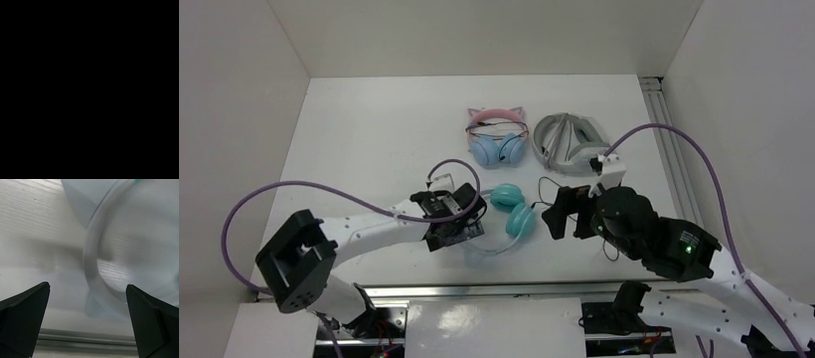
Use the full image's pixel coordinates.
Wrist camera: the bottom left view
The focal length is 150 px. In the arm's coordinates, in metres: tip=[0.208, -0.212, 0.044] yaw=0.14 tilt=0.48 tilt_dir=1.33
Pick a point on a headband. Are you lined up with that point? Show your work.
Headband: pixel (90, 258)
Spot straight below the gripper: (83, 271)
Gap right in the picture ≈ 0.009 m
Gap up in the picture ≈ 0.017 m
Picture right, in the arm's axes = (cos(yaw), sin(yaw)) = (cos(0.14), sin(0.14)) = (0.990, 0.140)
Picture up, in the arm's axes = (-sin(yaw), cos(yaw)) = (-0.140, 0.990)
Move = gap right * picture right + gap up * picture up = 0.009 * (0.990, 0.140) + 0.017 * (-0.140, 0.990) = (0.007, 0.018) m
Target = tip + move = (0.208, -0.212) + (0.007, 0.018) = (0.215, -0.194) m
Distance to move = sqrt(0.007^2 + 0.018^2) = 0.019 m
Lined up (within 0.02 m)? 0.019 < 0.02, so yes
